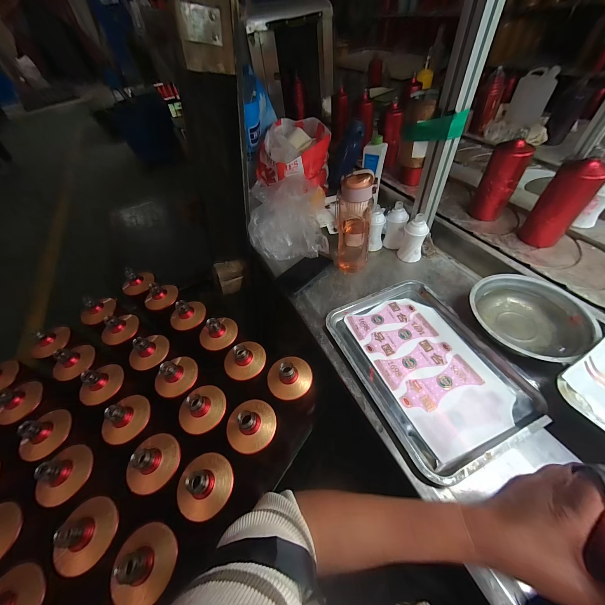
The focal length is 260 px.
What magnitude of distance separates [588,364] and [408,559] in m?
0.41

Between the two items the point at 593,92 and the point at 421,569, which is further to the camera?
the point at 593,92

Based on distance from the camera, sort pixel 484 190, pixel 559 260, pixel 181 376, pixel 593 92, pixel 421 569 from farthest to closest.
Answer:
pixel 593 92 → pixel 484 190 → pixel 559 260 → pixel 181 376 → pixel 421 569

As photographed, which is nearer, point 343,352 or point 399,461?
point 399,461

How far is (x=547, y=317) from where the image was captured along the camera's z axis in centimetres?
52.9

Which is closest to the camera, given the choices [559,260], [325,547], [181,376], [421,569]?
[325,547]

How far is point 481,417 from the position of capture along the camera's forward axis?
0.42m

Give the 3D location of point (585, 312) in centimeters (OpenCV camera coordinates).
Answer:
(52.7, 1.9, 47.7)

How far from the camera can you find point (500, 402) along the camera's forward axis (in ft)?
1.41

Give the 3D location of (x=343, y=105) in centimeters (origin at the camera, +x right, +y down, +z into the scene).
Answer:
(17.4, -82.8, 107.8)

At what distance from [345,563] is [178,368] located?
373 mm

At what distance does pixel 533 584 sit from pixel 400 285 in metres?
0.47

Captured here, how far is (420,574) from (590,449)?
0.969 feet

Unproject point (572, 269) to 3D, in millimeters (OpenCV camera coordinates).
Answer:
(614, -75, 582)

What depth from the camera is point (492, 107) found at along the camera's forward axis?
1.06m

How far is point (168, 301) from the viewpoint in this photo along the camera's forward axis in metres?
0.62

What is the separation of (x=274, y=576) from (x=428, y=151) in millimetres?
702

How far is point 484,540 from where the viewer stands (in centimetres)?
23.9

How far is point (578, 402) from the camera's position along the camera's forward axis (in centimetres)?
37.8

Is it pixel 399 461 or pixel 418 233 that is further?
pixel 418 233

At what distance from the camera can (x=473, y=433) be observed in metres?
0.40

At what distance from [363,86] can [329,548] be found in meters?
2.35

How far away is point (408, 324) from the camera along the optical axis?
0.54m
